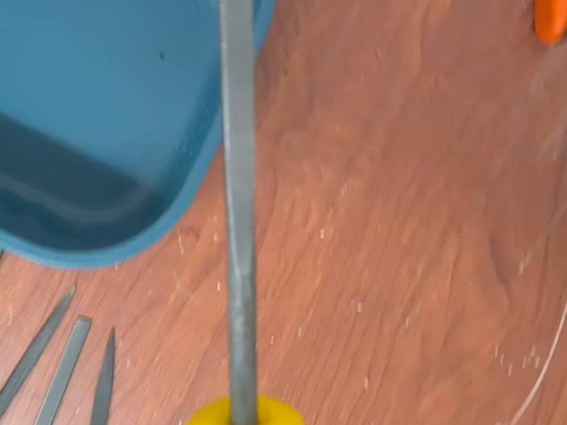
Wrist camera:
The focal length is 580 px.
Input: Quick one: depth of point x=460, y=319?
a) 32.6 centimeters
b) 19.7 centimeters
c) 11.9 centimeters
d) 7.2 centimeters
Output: a)
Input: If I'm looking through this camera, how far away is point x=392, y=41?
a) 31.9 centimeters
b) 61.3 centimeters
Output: a)
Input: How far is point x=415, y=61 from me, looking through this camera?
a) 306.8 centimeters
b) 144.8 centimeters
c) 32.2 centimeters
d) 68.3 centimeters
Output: c)
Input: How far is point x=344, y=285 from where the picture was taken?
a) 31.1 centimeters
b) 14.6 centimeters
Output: a)
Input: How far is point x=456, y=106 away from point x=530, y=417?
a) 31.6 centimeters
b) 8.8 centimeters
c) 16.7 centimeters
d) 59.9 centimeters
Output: c)
